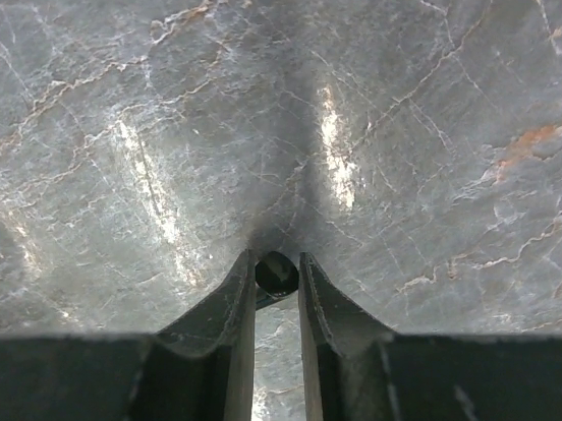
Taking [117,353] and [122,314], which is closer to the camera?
[117,353]

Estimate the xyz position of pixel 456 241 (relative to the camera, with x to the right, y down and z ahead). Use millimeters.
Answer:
(69, 12, 155)

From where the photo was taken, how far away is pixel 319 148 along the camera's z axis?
0.14 m

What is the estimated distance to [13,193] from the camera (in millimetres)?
142

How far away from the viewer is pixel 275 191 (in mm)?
145

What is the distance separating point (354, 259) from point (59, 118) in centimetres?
11.7

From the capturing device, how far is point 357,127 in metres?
0.14

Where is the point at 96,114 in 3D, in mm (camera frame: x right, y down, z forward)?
(-62, -32, 132)

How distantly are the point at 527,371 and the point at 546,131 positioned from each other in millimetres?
137

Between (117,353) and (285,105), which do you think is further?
(285,105)

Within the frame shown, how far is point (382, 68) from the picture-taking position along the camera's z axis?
13.0 cm

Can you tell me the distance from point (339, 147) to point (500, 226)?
72 millimetres

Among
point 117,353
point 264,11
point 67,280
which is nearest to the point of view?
point 117,353

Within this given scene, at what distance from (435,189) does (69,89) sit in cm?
13.1

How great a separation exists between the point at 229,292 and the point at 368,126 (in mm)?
74

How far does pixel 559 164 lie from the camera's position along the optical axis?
0.474 feet

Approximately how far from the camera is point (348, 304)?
0.10 meters

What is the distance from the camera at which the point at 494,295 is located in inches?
6.51

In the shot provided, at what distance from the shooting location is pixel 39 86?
5.05 inches

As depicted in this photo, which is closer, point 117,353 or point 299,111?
point 117,353

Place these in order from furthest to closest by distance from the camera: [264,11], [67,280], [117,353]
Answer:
[67,280]
[264,11]
[117,353]

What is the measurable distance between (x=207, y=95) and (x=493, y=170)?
0.347 ft

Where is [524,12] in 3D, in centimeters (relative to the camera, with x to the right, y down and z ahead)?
(7.8, -6.3, 12.5)
